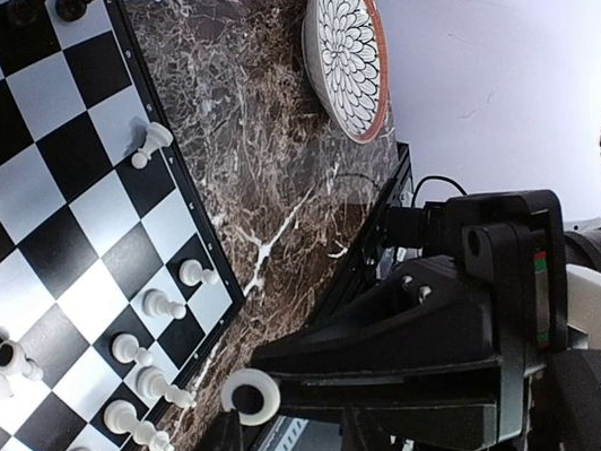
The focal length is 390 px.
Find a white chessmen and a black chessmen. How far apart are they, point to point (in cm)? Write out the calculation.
White chessmen: at (158, 139), depth ≈ 19.0 cm
Black chessmen: at (72, 1), depth ≈ 13.7 cm
Offset across the image ≈ 6.4 cm
Depth offset = 19.0 − 13.7 = 5.3 cm
Straight-line distance = √(offset across the image² + depth offset²) = √(6.4² + 5.3²) = 8.3 cm
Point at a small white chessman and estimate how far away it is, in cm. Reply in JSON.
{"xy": [120, 414], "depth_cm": 17.6}
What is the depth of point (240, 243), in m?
0.30
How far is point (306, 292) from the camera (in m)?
0.40
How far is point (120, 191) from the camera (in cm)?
18.4
